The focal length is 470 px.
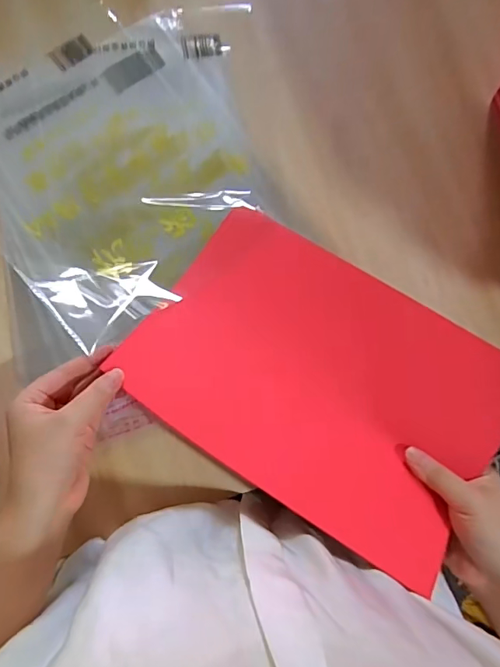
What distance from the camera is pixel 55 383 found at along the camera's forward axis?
1.154 feet

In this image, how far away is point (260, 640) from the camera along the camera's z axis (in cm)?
23.0

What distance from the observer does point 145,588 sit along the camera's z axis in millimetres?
271

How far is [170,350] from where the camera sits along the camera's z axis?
399 millimetres

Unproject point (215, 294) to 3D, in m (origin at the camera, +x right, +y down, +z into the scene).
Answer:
(-0.033, -0.035, 0.432)

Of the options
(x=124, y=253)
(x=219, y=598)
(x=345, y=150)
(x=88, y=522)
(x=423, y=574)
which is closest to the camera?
(x=219, y=598)

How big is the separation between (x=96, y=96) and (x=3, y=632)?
453 mm

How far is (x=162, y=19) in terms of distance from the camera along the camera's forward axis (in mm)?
483

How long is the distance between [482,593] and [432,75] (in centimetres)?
47.6

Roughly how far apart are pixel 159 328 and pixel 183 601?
21.4cm

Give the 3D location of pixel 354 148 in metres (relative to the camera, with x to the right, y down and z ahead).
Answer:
(0.099, -0.180, 0.484)

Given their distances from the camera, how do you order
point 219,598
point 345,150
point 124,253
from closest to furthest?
point 219,598
point 124,253
point 345,150

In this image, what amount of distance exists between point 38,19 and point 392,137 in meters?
0.365

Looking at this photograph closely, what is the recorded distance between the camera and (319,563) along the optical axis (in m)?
0.317

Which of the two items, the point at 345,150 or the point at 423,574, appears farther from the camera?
the point at 345,150

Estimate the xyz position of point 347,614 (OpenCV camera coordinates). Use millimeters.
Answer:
(53, 157, 265)

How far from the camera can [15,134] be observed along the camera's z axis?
0.437 metres

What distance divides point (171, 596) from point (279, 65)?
0.477m

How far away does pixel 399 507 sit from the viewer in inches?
14.97

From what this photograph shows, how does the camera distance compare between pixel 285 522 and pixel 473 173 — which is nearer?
pixel 285 522

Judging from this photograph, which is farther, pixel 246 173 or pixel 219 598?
pixel 246 173

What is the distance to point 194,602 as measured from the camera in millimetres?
263

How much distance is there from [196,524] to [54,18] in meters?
0.492
